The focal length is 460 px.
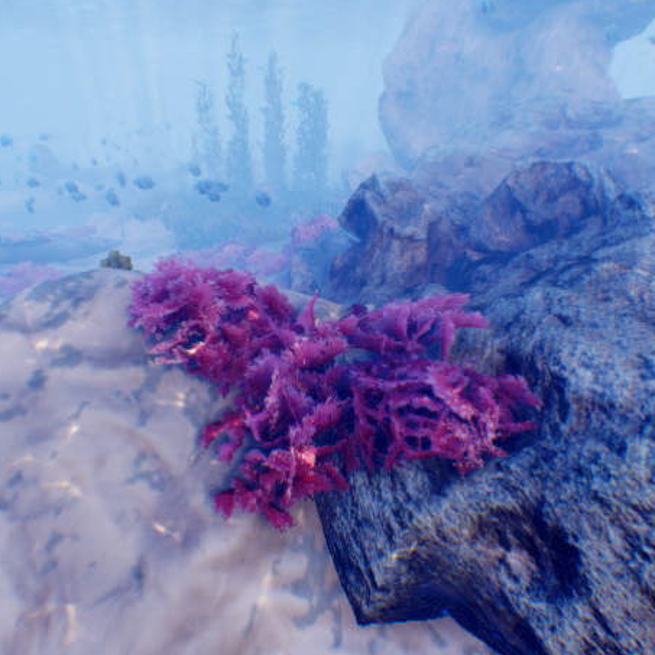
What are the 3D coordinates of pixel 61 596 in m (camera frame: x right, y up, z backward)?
(-1.84, -1.83, -3.39)

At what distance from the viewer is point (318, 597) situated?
386cm

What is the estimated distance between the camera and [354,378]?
14.0 feet

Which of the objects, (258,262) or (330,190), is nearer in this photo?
(258,262)

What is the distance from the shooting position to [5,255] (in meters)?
15.5

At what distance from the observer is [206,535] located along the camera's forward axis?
3900 millimetres

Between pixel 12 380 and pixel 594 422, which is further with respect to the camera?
pixel 12 380

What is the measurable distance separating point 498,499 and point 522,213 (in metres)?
5.43

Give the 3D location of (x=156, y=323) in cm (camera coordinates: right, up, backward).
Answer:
(-156, 6, -423)

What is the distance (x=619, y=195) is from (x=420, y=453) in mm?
5493

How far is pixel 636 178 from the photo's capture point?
10.4 meters

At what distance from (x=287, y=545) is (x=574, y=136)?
12.5 m

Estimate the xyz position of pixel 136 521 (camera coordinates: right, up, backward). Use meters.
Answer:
(-1.50, -1.50, -3.80)

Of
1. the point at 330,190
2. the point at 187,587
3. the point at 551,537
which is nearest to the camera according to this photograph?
the point at 551,537

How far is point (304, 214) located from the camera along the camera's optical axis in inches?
711

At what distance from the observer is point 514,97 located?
1728cm

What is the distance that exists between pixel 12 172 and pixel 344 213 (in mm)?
35515

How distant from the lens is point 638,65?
7403 cm

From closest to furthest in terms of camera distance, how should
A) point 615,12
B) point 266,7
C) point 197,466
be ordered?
point 197,466, point 615,12, point 266,7

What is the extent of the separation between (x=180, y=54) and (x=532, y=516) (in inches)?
2603

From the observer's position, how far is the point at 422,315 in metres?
5.07

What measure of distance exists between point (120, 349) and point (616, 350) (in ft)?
14.4

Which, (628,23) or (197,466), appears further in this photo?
(628,23)
